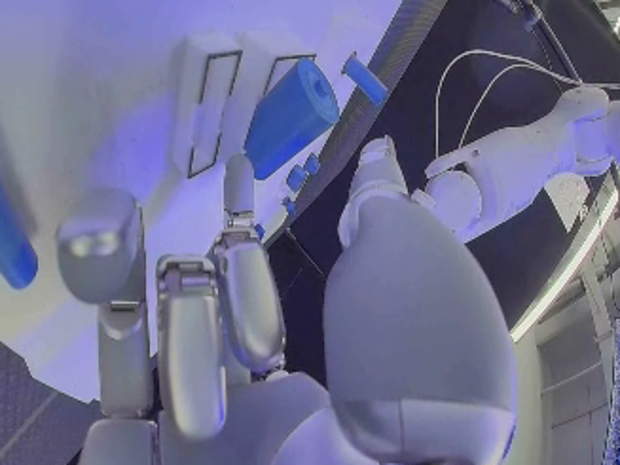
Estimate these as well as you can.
What would a ruler say the blue cylinder is, lengthwise (centimetres)? Just the number. 5.1
